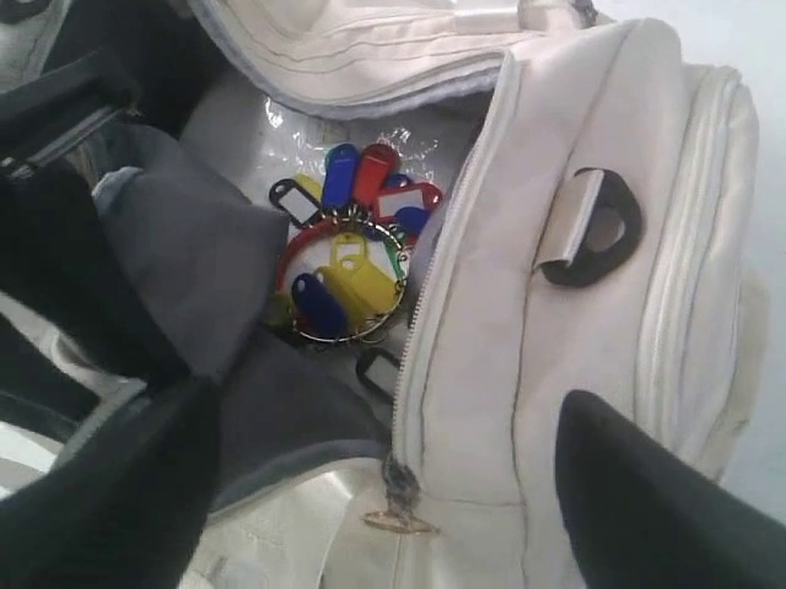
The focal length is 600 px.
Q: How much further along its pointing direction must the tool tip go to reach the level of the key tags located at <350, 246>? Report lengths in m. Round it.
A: 0.26 metres or so.
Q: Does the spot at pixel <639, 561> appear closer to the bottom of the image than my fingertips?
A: Yes.
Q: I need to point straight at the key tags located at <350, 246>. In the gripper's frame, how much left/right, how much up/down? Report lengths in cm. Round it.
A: Aligning the claw with the key tags located at <350, 246> in the tool frame takes 2 centimetres left and 5 centimetres down.
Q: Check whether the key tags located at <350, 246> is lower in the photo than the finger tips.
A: No.
